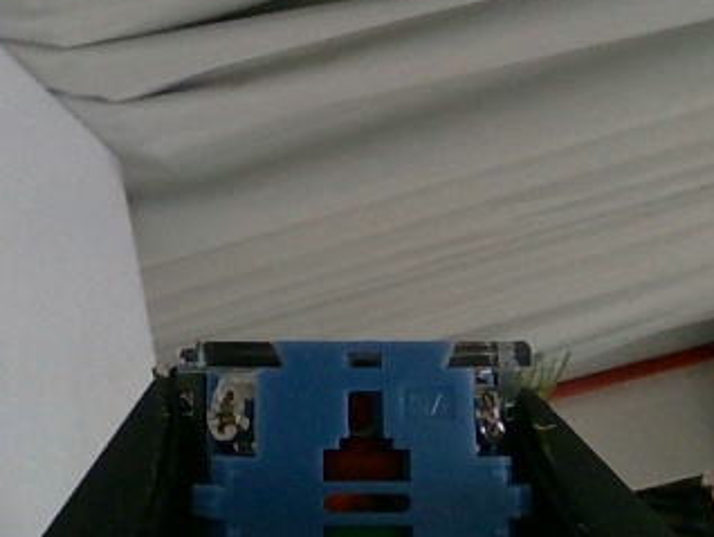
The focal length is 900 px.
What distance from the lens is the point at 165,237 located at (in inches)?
44.83

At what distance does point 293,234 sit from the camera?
122.1cm

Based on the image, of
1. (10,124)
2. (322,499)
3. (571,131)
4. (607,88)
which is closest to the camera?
(322,499)

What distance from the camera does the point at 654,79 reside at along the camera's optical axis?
1024 millimetres

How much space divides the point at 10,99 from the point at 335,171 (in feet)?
1.44

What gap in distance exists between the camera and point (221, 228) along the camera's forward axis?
1155 millimetres

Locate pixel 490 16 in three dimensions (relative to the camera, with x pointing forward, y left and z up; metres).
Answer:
(0.817, -0.120, 0.229)

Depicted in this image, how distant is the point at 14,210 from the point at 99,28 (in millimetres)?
170

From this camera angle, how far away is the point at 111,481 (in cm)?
7.8

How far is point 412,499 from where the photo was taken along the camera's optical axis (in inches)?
3.33

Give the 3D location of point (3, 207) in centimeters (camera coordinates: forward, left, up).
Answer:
(67.5, 27.7, 4.7)

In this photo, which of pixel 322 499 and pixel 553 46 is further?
pixel 553 46

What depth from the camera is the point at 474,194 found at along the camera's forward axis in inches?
48.44

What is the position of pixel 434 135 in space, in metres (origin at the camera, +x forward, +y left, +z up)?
(1.046, -0.088, 0.154)

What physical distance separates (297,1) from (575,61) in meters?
0.34

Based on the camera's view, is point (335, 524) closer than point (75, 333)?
Yes

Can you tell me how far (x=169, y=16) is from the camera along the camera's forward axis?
0.73 m

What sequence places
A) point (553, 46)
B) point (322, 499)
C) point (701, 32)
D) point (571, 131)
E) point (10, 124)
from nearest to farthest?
point (322, 499) → point (10, 124) → point (553, 46) → point (701, 32) → point (571, 131)

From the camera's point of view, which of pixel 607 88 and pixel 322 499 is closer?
pixel 322 499

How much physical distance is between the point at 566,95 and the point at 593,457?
974 mm

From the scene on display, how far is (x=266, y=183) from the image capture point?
1.08m
